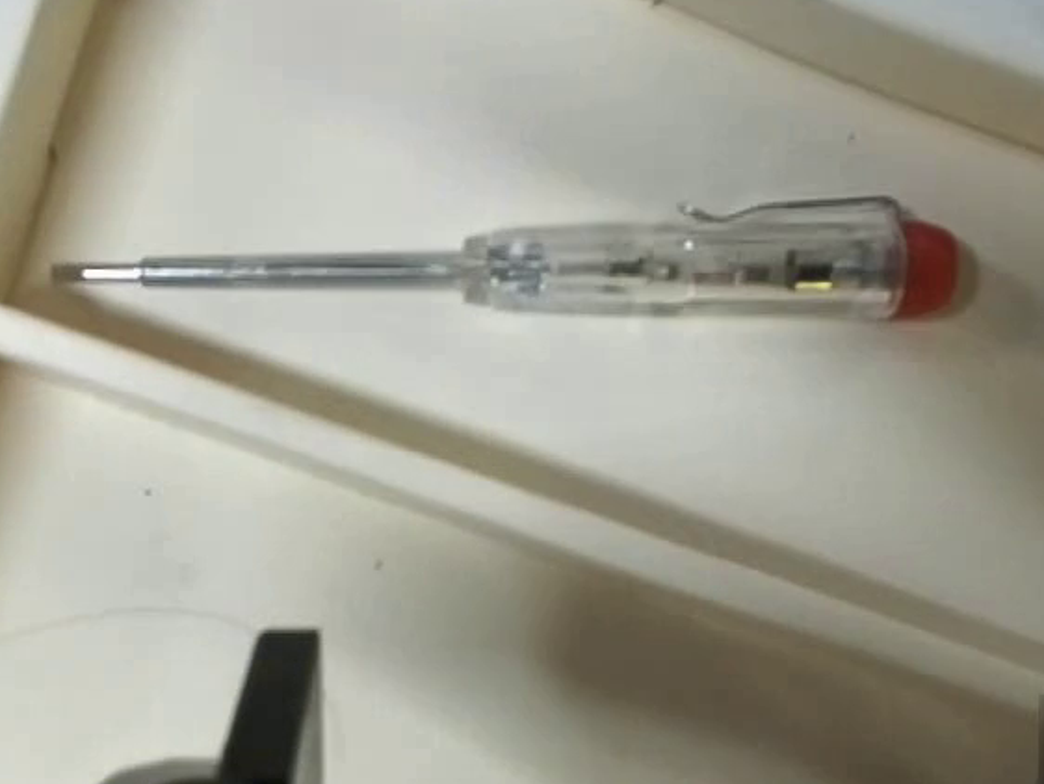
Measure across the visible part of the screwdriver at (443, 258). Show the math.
Real size ≈ 13.0 cm
Edges: (142, 258), (961, 258)
Size in pixels = 961 - 142 = 819 px
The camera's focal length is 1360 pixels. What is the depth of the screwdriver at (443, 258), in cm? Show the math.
Distance from the camera = focal length · real size / size in pixels = 1360 · 13.0 / 819 = 21.6 cm
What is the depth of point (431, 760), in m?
0.229
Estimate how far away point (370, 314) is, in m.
0.221
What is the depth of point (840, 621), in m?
0.220
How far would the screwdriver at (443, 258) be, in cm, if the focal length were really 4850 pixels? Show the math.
Distance from the camera = focal length · real size / size in pixels = 4850 · 13.0 / 819 = 77.0 cm
